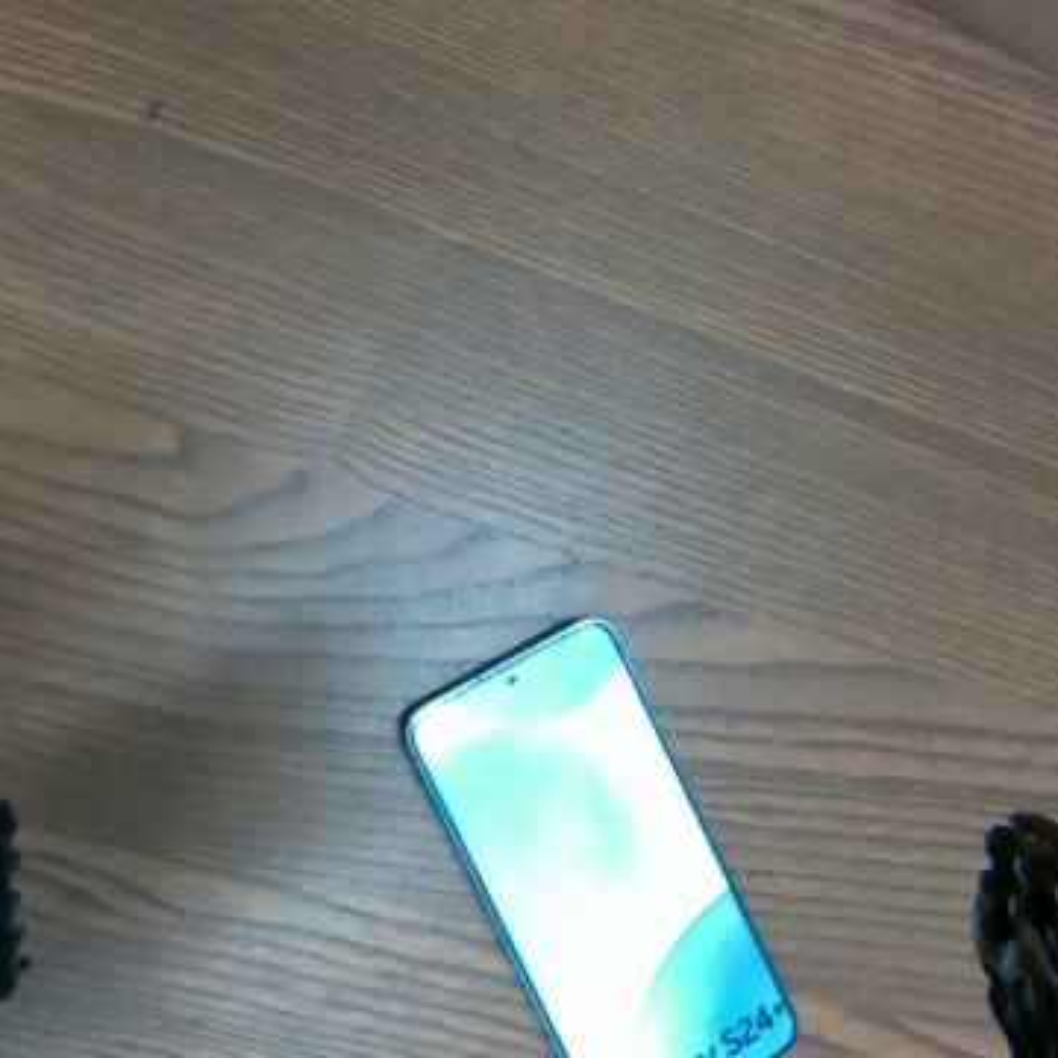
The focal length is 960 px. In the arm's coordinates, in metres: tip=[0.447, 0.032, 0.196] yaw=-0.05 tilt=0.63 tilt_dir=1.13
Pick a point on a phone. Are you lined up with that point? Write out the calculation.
Phone: pixel (536, 739)
Where the gripper would land if lowered straight down: (286, 717)
Offset right in the image ≈ 0.075 m
Offset up in the image ≈ -0.007 m
Image right, in the arm's axes = (cos(yaw), sin(yaw)) = (cos(-0.05), sin(-0.05)) = (0.999, -0.050)
Image up, in the arm's axes = (-sin(yaw), cos(yaw)) = (0.050, 0.999)
Move = offset right * image right + offset up * image up = 0.075 * (0.999, -0.050) + (-0.007) * (0.050, 0.999) = (0.075, -0.011) m
Goal = tip + move = (0.447, 0.032) + (0.075, -0.011) = (0.522, 0.021) m
Length of the move = sqrt(0.075^2 + (-0.011)^2) = 0.076 m
Lined up (within 0.02 m)? 0.076 >= 0.02, so no
